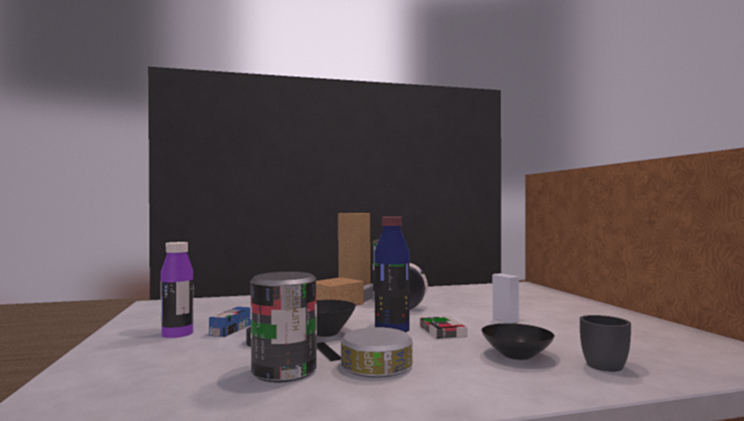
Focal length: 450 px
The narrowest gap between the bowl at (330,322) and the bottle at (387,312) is 3 centimeters.
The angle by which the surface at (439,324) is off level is 1 degree.
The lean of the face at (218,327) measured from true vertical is 0 degrees.
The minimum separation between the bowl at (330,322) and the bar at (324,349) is 3 centimeters.
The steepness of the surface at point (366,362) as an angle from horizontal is 90 degrees.
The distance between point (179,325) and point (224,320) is 7 centimeters.
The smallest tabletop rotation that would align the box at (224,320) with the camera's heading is 17 degrees.
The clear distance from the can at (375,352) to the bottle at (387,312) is 9 centimeters.
